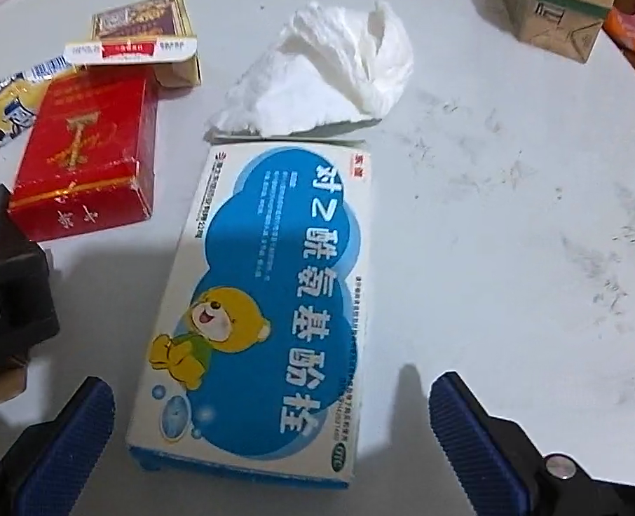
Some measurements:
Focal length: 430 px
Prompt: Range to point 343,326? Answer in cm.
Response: Somewhere near 11.8 cm.

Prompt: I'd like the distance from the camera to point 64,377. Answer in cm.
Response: It's 12.6 cm away.

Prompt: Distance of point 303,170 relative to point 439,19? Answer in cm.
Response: I get 19.0 cm.

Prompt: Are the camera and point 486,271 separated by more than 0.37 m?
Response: Nope.

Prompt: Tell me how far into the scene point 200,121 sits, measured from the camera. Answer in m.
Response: 0.189 m from the camera.

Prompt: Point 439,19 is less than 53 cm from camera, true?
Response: Yep.

